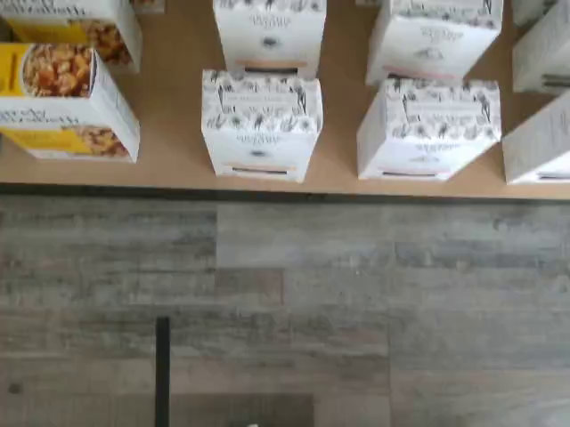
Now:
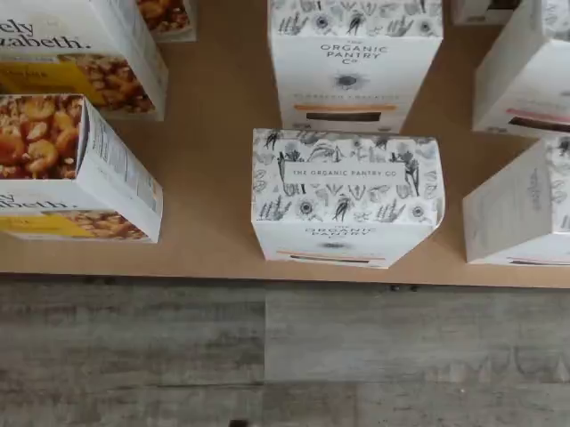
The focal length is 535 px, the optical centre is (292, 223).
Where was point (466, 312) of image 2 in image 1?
[362, 219]
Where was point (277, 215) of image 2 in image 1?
[217, 126]
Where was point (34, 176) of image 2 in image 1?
[62, 95]
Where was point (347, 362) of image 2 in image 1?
[277, 254]
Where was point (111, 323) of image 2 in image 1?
[101, 226]
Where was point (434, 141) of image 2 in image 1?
[316, 80]
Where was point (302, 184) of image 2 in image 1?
[233, 106]
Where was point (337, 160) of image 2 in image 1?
[255, 91]
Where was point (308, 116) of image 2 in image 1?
[246, 69]
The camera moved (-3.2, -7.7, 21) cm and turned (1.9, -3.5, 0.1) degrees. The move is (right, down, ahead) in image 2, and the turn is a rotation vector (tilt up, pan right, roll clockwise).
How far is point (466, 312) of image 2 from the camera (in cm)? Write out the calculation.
Same point in image 1: (362, 219)
Lens distortion: small
With the camera's turn undone = (362, 219) rotated by (-1.9, 3.5, -0.1) degrees = (396, 237)
Disparity in y = 237 - 312 = -75 px
Pixels from centre = 237 - 223 = 14 px
Depth = (focal length · move down - pixels from centre · move ahead) / disparity = (535 · (-7.7) - 14 · 21) / (-75) = (-4119.5 - 294) / (-75) = -4413.5 / (-75) = 58.8 cm
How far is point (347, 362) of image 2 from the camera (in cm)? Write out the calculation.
Same point in image 1: (277, 254)
Lens distortion: small
With the camera's turn undone = (277, 254) rotated by (-1.9, 3.5, -0.1) degrees = (310, 272)
Disparity in y = 272 - 362 = -90 px
Pixels from centre = 272 - 223 = 49 px
Depth = (focal length · move down - pixels from centre · move ahead) / disparity = (535 · (-7.7) - 49 · 21) / (-90) = (-4119.5 - 1029) / (-90) = -5148.5 / (-90) = 57.2 cm
